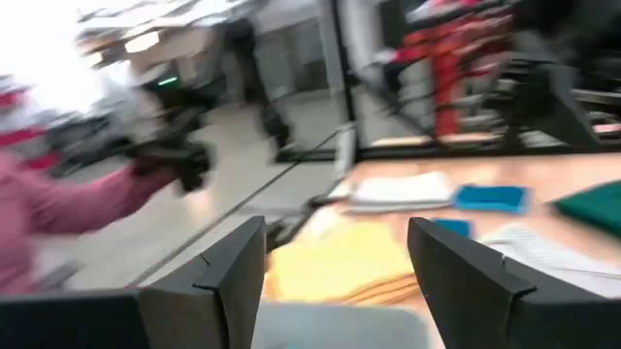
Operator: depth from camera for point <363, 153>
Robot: 83.9cm
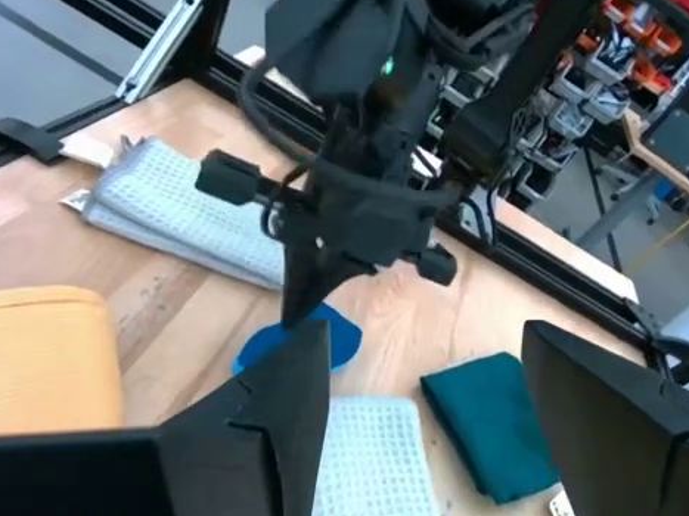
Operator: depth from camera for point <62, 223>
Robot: 39.4cm
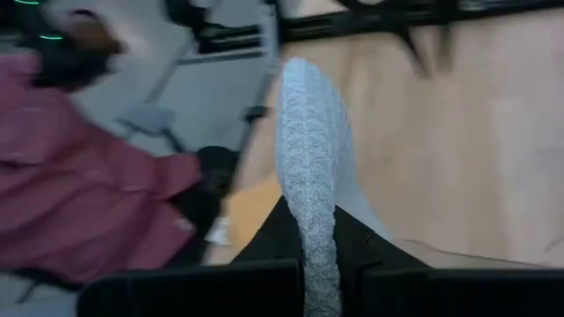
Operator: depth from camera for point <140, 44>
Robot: 284.7cm
